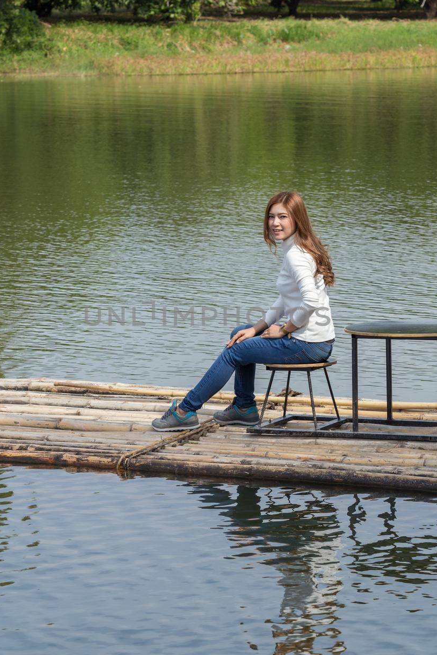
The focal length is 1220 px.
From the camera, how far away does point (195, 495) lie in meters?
7.89

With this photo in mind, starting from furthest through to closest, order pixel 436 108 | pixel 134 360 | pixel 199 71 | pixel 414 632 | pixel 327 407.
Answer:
1. pixel 199 71
2. pixel 436 108
3. pixel 134 360
4. pixel 327 407
5. pixel 414 632

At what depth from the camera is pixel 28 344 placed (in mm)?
11842

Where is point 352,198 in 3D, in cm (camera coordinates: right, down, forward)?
(224, -215, 2025)

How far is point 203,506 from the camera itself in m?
7.71

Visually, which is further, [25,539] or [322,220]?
[322,220]

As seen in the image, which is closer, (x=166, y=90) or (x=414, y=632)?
(x=414, y=632)

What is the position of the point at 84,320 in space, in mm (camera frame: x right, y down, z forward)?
(-1421, -70, 12837)

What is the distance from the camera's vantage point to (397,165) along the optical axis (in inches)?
933

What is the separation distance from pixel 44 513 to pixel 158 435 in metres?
1.12

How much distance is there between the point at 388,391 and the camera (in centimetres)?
814

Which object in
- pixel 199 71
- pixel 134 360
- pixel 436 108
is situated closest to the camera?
pixel 134 360

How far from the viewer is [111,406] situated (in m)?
8.96

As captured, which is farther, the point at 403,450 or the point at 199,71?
the point at 199,71

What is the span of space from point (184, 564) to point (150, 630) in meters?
0.84

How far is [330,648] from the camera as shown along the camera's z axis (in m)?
5.85

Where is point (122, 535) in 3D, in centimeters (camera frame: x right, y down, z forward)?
(-57, 125, 731)

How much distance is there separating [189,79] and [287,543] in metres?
38.9

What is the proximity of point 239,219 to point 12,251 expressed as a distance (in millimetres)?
3798

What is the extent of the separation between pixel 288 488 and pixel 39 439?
182cm

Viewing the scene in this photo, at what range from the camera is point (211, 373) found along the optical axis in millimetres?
8168

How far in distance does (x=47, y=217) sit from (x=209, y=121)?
1223cm

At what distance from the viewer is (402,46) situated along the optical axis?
5030cm
